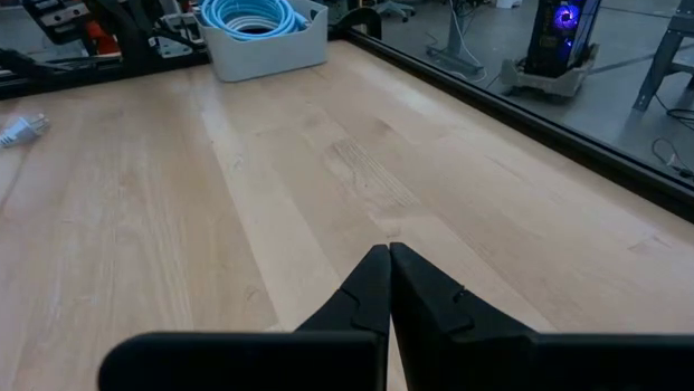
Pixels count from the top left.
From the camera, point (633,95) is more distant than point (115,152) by 83.9 inches.
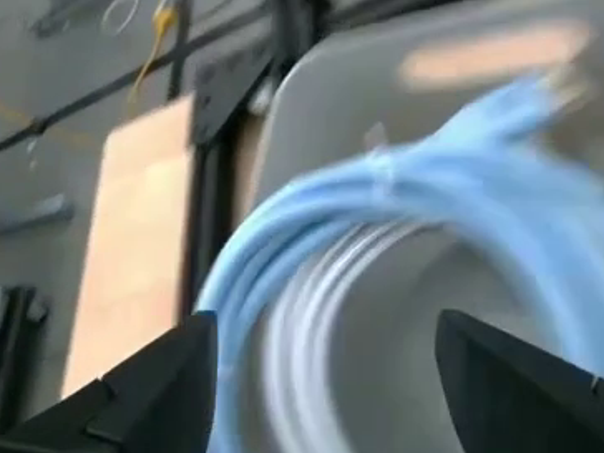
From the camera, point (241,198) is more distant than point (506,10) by 5.1 inches.
